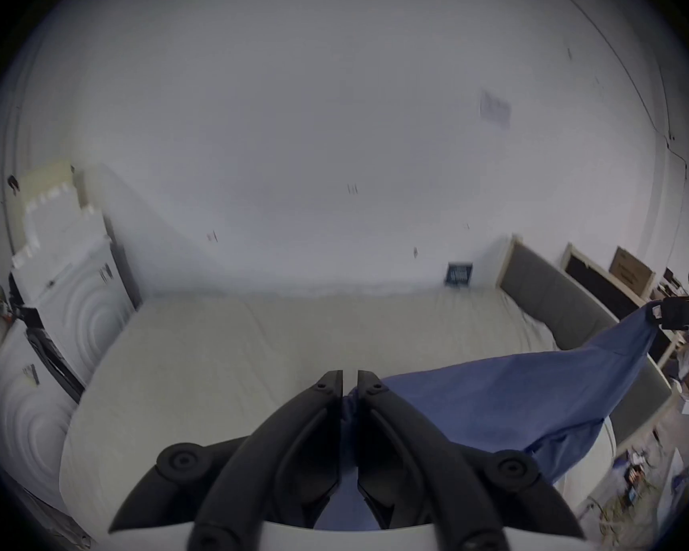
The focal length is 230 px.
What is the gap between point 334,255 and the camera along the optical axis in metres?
1.046

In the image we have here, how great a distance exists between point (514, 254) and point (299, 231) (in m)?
1.145

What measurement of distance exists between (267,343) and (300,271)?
0.412 metres

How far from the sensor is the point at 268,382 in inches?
24.17

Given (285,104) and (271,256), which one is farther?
(271,256)

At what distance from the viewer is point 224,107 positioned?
0.654 metres

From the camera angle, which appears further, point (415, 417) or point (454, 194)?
point (454, 194)

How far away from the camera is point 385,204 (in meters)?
0.953

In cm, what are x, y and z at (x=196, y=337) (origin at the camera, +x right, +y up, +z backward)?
(-56.1, -23.1, -72.1)

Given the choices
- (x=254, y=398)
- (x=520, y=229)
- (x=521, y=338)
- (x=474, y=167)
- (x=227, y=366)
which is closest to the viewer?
(x=254, y=398)

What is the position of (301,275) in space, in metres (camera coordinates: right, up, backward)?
(-0.206, 0.002, -1.074)

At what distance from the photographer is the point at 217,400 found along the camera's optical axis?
0.529m

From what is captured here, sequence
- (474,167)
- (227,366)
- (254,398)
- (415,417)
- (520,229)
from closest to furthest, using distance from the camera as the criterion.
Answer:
(415,417) → (254,398) → (227,366) → (474,167) → (520,229)

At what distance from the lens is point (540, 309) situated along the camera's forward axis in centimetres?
81.7

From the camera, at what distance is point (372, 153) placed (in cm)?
83.5

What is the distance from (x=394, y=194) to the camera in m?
0.935

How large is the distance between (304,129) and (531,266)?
1.237 meters

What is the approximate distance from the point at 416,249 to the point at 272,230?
68.7 cm

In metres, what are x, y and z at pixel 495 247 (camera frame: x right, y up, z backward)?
(0.879, 0.167, -1.125)

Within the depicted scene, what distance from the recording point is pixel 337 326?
853mm

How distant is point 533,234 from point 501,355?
0.921m

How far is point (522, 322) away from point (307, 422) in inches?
46.10

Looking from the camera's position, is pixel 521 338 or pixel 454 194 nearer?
pixel 521 338
